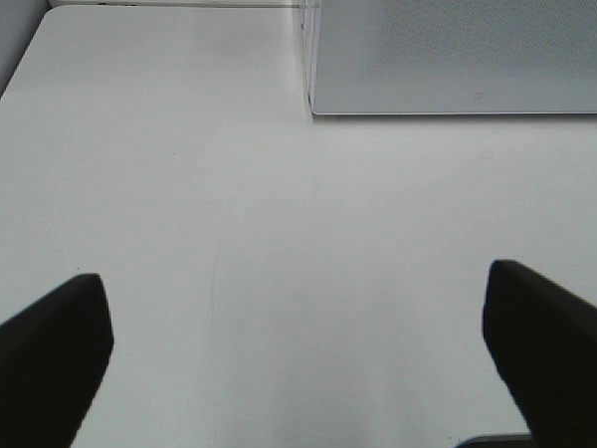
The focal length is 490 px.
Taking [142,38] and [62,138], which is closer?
[62,138]

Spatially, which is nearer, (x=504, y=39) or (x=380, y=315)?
(x=380, y=315)

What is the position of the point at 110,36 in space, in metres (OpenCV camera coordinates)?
(-0.242, -0.243, 0.630)

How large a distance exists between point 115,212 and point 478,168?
352 mm

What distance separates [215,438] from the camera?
0.332 m

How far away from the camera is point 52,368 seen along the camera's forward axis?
95 mm

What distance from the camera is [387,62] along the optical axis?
475 mm

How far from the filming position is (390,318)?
389 mm

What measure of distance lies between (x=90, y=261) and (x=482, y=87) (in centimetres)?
41.2

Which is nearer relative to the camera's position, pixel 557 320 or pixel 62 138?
pixel 557 320

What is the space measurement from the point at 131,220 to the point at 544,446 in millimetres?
398

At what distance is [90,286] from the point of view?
109 mm

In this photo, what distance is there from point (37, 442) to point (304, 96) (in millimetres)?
511

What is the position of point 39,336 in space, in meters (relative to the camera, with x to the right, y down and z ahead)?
(-0.046, 0.020, 0.090)

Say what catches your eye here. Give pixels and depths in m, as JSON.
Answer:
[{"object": "microwave", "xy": [460, 49], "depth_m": 0.467}]

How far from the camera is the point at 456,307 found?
0.397 m

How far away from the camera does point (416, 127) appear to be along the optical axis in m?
0.529

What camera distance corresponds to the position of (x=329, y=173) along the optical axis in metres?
0.485
